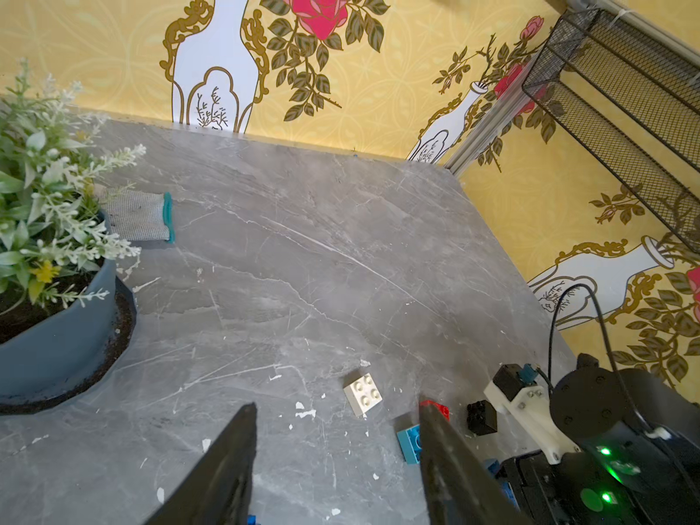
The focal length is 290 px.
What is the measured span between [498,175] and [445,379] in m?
0.592

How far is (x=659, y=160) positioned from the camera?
570mm

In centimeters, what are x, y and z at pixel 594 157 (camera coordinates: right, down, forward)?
(50.2, -20.4, 63.0)

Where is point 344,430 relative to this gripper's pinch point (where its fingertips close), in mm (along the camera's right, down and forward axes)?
(-1, 127, 235)

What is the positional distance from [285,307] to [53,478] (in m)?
0.238

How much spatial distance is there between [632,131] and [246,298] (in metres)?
0.769

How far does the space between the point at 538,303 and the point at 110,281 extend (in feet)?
2.491

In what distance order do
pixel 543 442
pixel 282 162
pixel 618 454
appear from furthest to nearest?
1. pixel 282 162
2. pixel 543 442
3. pixel 618 454

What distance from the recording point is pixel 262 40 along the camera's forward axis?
0.437m

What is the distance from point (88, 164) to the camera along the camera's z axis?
171mm

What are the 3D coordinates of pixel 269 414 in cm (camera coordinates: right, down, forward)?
(-8.4, 14.7, 30.3)

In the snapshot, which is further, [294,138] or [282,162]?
[294,138]

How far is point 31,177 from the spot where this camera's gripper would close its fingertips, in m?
0.185

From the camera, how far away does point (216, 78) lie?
1.474 ft

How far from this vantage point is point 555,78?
68.3 cm

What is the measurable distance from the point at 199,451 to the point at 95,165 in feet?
0.770

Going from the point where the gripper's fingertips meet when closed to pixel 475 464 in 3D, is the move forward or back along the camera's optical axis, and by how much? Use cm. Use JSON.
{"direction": "back", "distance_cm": 2.5}

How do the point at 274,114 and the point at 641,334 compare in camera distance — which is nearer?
the point at 274,114

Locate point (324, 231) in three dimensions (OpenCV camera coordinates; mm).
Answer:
(-44, -49, 485)

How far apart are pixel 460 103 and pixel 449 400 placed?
63.1 centimetres

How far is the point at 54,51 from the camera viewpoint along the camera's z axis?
340mm

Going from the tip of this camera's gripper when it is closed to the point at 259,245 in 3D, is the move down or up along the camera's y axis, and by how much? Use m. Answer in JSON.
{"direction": "up", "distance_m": 0.071}

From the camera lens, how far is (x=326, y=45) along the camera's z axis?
48.2cm

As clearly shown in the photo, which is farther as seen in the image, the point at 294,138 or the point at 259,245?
the point at 294,138

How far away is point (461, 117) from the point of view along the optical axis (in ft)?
2.489

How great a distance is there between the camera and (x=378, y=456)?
33.5 centimetres

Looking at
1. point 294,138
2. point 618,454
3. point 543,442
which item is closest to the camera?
point 618,454
